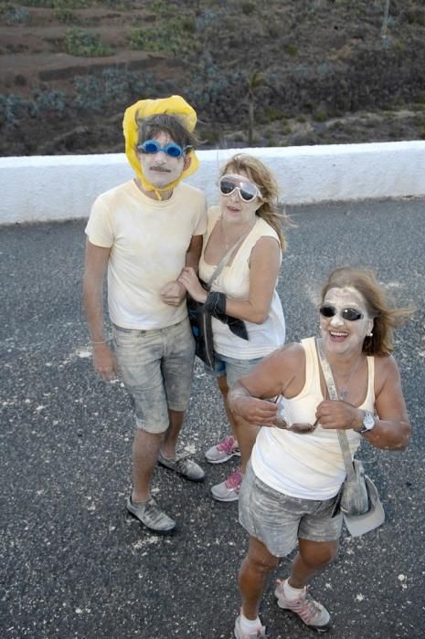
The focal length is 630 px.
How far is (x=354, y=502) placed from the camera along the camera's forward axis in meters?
2.13

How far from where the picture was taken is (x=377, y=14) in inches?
1208

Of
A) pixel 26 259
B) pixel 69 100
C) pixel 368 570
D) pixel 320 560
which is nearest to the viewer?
pixel 320 560

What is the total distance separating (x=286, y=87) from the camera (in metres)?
24.5

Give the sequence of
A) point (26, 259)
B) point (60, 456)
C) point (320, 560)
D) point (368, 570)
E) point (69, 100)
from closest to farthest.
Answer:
point (320, 560) < point (368, 570) < point (60, 456) < point (26, 259) < point (69, 100)

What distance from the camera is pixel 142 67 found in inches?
965

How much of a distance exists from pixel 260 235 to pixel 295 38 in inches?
1130

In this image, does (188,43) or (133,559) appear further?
(188,43)

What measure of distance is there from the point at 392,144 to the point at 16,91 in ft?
61.3

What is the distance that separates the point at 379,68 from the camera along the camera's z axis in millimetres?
26797

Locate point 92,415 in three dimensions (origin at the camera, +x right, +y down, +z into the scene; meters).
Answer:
(-0.72, 0.58, 3.79)

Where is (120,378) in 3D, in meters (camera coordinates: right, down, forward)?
(-0.61, 0.39, 4.16)

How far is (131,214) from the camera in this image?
2516 mm

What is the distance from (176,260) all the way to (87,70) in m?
23.7

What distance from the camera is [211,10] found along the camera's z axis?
1122 inches

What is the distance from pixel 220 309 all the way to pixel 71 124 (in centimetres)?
2046

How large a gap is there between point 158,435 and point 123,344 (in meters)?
0.46

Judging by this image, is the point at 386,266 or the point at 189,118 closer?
the point at 189,118

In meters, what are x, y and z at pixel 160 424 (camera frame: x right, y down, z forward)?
(-0.23, 0.47, 2.80)

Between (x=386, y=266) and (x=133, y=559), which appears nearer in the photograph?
(x=133, y=559)

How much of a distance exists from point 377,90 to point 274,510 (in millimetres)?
26345

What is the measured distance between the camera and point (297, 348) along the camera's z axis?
2082 mm

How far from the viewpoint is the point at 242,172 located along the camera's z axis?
2580 mm
